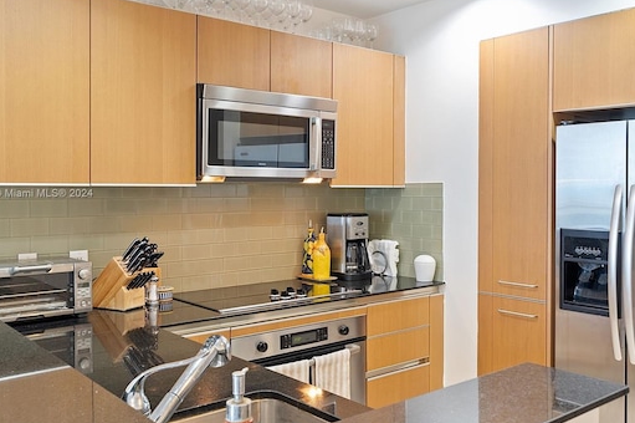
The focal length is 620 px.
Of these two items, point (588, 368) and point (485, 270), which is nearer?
point (588, 368)

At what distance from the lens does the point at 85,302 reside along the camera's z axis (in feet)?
8.62

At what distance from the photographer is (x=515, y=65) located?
3158mm

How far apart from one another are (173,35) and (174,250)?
1093 millimetres

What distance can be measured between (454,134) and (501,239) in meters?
0.67

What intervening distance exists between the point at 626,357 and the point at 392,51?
221 cm

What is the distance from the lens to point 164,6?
112 inches

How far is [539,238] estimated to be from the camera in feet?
10.0

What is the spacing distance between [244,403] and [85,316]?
5.69ft

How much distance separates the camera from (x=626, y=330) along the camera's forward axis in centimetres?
257

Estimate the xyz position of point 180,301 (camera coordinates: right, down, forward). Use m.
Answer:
(-0.66, 0.43, 3.03)

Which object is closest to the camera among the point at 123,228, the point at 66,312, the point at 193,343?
the point at 193,343

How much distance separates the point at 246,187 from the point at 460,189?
1208mm

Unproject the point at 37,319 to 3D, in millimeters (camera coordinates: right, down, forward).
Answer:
(-1112, 427, 2508)

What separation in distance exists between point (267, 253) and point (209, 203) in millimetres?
483

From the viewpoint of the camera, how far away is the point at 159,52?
9.05ft

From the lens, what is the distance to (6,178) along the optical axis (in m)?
2.39

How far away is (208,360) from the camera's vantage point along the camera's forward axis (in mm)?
1280

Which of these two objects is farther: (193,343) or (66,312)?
(66,312)

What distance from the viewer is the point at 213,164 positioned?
2.89 metres

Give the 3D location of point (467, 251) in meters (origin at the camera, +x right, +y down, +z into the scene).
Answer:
(0.84, 0.23, 3.46)

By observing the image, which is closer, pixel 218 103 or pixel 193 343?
pixel 193 343

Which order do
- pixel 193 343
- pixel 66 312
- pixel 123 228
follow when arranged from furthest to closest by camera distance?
1. pixel 123 228
2. pixel 66 312
3. pixel 193 343
